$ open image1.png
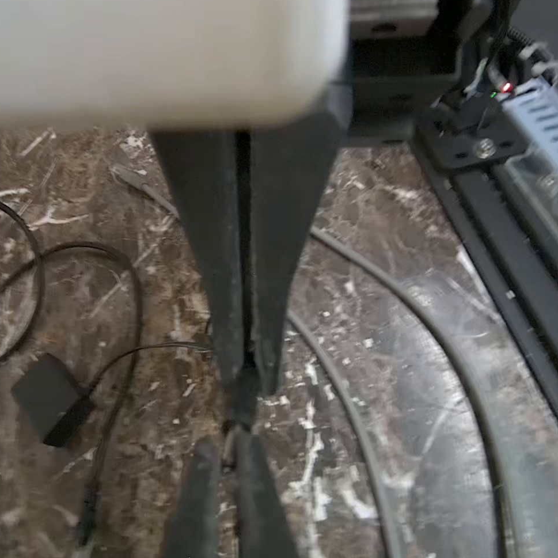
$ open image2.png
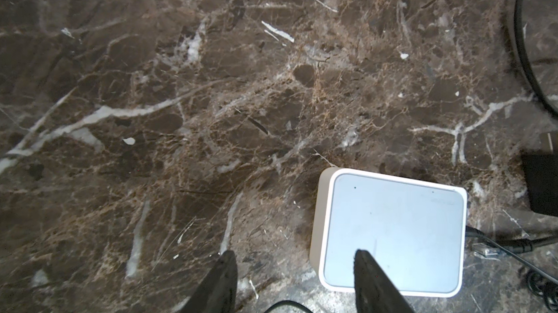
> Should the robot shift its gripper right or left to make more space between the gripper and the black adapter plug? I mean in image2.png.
Left.
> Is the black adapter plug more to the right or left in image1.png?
Left.
